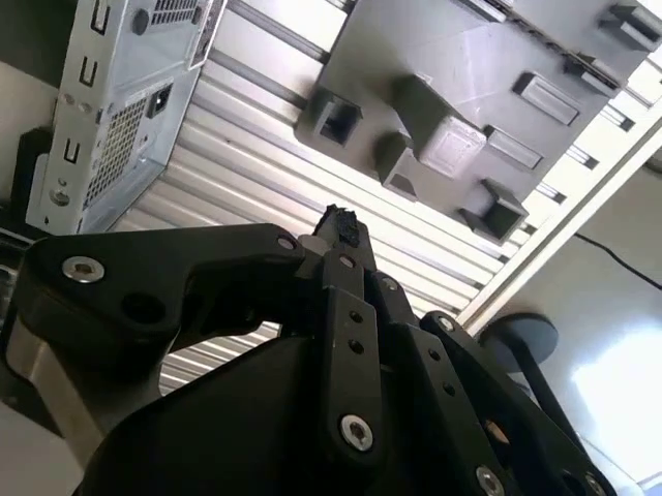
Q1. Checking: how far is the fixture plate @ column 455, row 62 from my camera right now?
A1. Estimated at 314 millimeters.

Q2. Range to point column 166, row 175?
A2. 367 millimeters from the camera.

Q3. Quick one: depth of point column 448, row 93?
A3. Roughly 326 millimeters.

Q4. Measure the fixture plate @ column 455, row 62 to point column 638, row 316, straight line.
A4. It's about 1688 millimeters.

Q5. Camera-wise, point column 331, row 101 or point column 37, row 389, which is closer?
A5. Point column 37, row 389 sits closer.

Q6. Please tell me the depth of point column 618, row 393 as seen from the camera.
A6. It's about 1785 millimeters away.

